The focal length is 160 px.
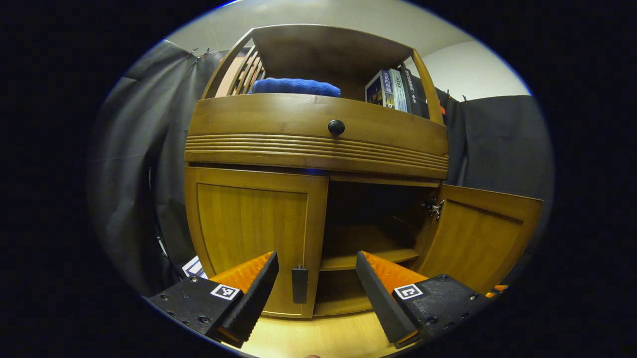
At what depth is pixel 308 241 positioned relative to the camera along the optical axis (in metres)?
0.264

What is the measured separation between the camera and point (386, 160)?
0.789 feet

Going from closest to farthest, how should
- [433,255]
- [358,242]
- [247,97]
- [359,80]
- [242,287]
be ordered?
[242,287], [247,97], [433,255], [358,242], [359,80]

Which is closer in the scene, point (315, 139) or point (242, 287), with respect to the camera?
point (242, 287)

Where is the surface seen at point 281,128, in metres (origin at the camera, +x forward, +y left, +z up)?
(0.226, 0.056, 0.090)

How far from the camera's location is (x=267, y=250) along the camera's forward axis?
0.849ft

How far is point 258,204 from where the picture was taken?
24.6 cm

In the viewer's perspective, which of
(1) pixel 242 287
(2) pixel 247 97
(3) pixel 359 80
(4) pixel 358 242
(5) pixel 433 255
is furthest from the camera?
(3) pixel 359 80

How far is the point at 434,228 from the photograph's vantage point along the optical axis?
0.885 feet

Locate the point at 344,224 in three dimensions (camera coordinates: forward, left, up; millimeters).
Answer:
(544, -94, -179)

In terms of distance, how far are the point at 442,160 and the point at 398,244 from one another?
279mm

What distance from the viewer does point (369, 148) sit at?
9.33 inches

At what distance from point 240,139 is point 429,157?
0.337m

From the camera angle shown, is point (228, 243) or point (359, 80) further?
point (359, 80)

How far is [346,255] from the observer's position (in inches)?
13.00

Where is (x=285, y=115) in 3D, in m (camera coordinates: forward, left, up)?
(0.225, 0.050, 0.115)

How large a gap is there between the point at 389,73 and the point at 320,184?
44.7 centimetres

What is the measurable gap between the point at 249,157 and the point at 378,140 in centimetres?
20.5

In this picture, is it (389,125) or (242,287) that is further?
(389,125)

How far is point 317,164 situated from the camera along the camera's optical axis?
0.764 ft

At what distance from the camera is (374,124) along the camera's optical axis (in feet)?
0.770

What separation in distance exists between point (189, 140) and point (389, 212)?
58.9 cm

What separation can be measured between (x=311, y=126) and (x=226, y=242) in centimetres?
28.3
